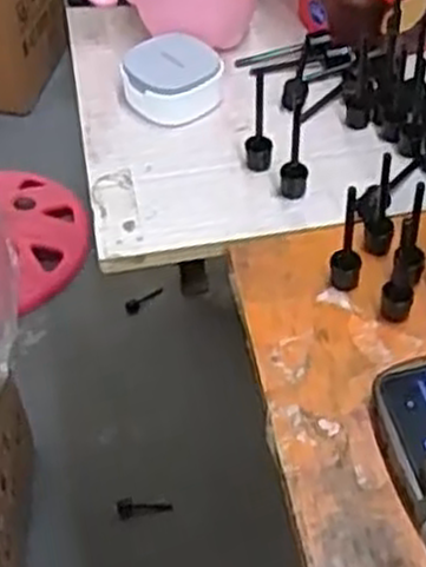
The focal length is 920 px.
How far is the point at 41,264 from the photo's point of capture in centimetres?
139.1

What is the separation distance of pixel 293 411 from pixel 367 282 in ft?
0.268

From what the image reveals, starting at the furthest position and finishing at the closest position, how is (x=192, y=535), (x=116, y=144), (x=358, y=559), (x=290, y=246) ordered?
(x=192, y=535)
(x=116, y=144)
(x=290, y=246)
(x=358, y=559)

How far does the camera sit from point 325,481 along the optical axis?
1.265ft

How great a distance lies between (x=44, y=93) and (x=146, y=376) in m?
0.619

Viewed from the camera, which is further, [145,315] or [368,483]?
[145,315]

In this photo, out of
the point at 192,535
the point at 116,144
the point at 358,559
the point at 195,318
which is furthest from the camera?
the point at 195,318

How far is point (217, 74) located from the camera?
0.528 meters

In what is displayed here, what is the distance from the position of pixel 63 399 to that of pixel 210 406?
0.677ft

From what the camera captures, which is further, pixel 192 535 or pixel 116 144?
pixel 192 535

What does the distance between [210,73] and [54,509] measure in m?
0.788

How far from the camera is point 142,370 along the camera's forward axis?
1302mm

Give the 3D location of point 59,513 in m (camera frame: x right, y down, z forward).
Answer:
(-0.182, 0.275, 1.180)

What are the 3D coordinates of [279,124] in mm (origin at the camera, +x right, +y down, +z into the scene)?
(39, -95, 543)

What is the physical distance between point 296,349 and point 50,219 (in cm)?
104.7

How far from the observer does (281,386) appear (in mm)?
414

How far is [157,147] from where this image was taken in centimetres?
52.4

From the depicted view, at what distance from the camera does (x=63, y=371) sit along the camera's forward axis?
1.321m

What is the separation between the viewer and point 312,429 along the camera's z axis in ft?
1.312

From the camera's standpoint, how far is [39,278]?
4.557ft

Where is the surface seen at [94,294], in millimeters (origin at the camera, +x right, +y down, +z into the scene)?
(-170, 13, 1381)

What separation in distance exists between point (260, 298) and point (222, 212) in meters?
0.066

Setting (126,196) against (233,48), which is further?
(233,48)
